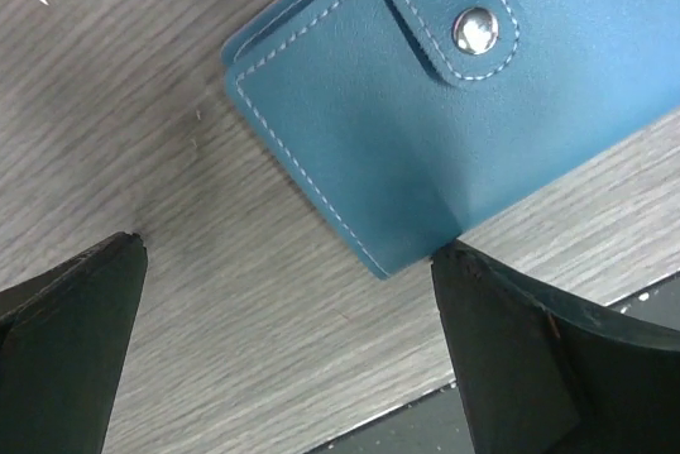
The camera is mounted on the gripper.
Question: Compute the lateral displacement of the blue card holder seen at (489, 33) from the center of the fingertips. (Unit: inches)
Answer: 1.7 inches to the right.

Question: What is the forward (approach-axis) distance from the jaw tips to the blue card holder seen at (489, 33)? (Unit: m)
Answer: 0.011 metres.

